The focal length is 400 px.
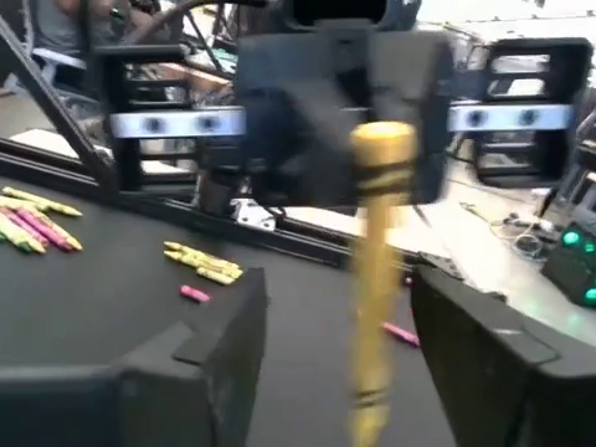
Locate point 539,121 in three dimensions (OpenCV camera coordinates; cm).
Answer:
(9.2, -3.9, 15.3)

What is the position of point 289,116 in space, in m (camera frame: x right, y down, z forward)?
(-0.002, -0.032, 0.121)

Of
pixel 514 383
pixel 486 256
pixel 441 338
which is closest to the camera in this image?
pixel 514 383

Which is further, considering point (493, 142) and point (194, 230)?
point (194, 230)

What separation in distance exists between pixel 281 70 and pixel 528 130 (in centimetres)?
10.0

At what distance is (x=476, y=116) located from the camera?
0.154 metres

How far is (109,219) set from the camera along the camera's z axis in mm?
503

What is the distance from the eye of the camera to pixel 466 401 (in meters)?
0.077

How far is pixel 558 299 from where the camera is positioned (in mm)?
2848

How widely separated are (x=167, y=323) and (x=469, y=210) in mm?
4259

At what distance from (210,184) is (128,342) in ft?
0.833

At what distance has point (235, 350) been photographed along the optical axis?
0.076 metres

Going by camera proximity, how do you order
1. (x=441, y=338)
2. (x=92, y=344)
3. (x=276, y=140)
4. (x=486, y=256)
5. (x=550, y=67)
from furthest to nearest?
(x=486, y=256), (x=92, y=344), (x=550, y=67), (x=276, y=140), (x=441, y=338)

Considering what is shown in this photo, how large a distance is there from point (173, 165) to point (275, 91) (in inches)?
2.46

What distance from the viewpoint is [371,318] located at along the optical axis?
9.2cm

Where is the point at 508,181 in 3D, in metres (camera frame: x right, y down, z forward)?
(0.085, -0.017, 0.162)

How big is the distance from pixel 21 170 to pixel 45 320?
282 mm

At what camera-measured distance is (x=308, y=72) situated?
0.134m

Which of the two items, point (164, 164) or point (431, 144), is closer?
point (431, 144)

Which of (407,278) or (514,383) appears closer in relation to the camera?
(514,383)

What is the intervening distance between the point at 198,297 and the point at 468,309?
0.366 m

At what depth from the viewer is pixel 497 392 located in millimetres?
67

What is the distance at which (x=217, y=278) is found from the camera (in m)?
0.448
